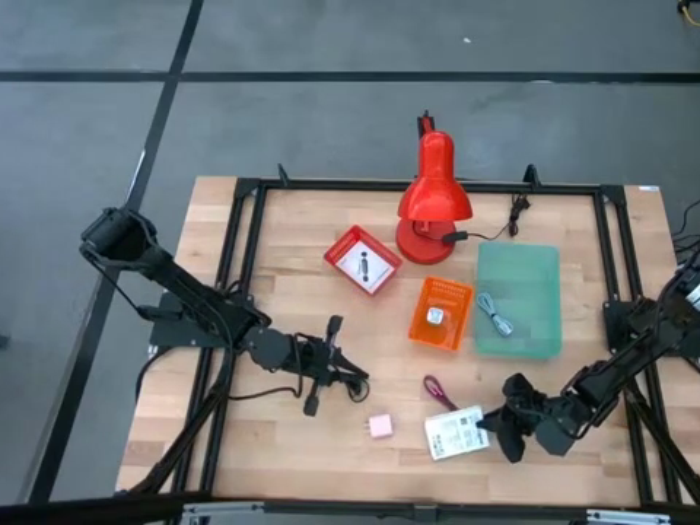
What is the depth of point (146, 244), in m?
0.760
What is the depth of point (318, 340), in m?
0.783
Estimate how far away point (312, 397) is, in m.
0.803
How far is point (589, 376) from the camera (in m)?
0.793
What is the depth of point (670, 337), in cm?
67.2
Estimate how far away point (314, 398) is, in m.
0.803
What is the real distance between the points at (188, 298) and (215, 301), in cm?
4.2
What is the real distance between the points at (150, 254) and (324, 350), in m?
0.306
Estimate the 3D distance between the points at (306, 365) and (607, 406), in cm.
51.3
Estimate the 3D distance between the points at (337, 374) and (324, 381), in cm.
2.6
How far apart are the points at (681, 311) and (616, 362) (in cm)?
13.5
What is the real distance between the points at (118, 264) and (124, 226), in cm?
6.1
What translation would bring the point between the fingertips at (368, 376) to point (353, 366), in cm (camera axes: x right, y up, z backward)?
-2.5, 2.2, 1.3
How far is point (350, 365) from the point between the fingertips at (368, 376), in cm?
4.2
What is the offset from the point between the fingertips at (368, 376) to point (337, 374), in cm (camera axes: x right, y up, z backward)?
-5.1, 1.3, 3.4
